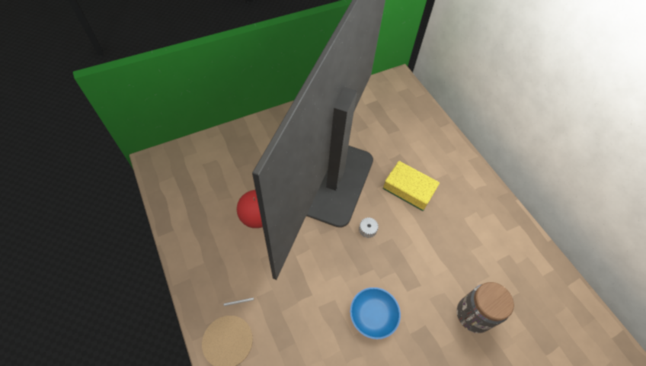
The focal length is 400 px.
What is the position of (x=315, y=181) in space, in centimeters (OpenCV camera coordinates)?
(-1.4, -0.4, 78.1)

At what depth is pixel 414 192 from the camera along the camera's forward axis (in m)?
0.900

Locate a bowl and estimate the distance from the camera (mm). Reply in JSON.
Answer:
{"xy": [375, 313], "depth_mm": 790}

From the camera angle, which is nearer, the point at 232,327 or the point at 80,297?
the point at 232,327

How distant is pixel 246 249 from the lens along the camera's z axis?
0.851 meters

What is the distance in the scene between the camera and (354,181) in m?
0.941

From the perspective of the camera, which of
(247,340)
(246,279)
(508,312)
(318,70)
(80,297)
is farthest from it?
(80,297)

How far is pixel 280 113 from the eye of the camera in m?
1.053

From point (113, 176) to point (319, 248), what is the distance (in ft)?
4.594

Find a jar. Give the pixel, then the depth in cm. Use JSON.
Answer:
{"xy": [485, 307], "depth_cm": 70.2}

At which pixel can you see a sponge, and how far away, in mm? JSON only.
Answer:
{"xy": [410, 185], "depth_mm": 910}

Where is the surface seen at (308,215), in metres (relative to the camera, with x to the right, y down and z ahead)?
(-0.031, 0.072, 0.891)

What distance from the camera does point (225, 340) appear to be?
751mm

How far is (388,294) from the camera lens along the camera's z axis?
797mm

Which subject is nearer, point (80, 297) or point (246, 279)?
point (246, 279)

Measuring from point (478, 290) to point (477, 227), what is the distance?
0.716 ft

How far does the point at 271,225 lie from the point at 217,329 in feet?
1.051

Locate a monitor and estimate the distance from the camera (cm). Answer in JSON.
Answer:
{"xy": [320, 139], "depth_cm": 68.9}

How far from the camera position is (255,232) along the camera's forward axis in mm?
872

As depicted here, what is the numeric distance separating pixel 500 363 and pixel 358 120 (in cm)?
63.4

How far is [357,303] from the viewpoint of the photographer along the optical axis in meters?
0.793
